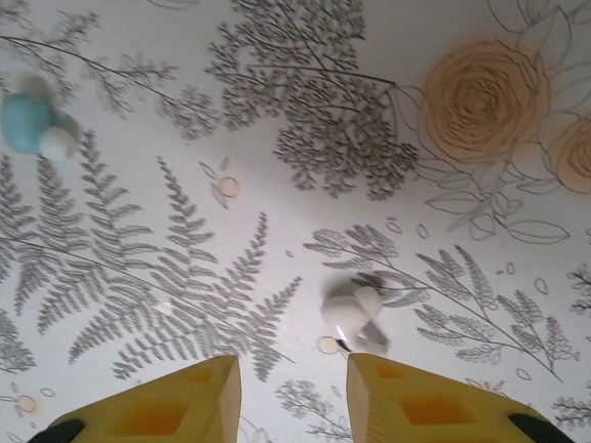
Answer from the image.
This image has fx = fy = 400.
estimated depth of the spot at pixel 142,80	5.5 in.
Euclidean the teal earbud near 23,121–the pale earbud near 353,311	5.4 in.
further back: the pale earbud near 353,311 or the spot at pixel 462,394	The pale earbud near 353,311.
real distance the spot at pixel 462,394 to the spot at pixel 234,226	4.0 in.
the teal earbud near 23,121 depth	5.4 in.
